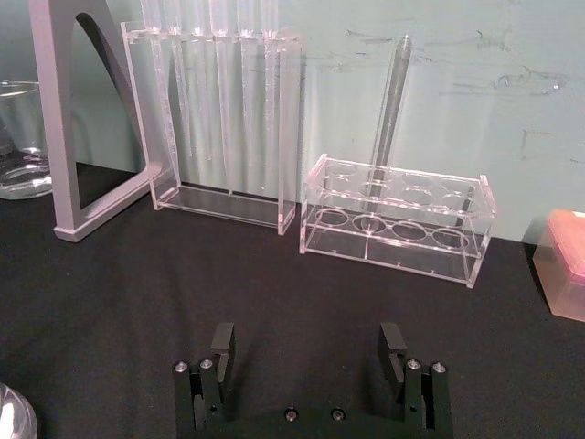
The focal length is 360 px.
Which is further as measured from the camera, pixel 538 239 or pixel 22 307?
pixel 538 239

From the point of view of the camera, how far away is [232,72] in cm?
36.9

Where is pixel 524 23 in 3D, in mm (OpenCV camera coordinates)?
(185, -155, 282)

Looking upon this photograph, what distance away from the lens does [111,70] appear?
0.370m

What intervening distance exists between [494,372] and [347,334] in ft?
0.326

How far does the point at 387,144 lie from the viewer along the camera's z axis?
14.31 inches

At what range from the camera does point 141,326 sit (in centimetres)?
26.2

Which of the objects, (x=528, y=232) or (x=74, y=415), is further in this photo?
(x=528, y=232)

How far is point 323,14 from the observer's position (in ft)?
1.067

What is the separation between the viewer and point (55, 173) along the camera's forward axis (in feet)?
1.083

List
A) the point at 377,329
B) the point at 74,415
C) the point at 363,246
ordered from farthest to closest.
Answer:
the point at 363,246
the point at 377,329
the point at 74,415

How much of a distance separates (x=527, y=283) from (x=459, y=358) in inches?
4.82

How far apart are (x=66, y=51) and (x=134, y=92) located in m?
0.061

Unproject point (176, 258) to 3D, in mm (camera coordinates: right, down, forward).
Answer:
(-104, 36, 331)

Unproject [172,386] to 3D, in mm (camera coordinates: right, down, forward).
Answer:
(-73, 104, 223)

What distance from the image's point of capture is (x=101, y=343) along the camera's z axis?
0.814 feet

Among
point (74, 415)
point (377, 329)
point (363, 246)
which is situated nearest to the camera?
point (74, 415)

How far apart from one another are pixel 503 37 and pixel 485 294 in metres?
0.212

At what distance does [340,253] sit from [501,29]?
229 millimetres

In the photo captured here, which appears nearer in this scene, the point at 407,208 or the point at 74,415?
the point at 74,415

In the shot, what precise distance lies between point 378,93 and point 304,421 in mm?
309

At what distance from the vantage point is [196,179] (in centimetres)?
46.2

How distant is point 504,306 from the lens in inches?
11.41
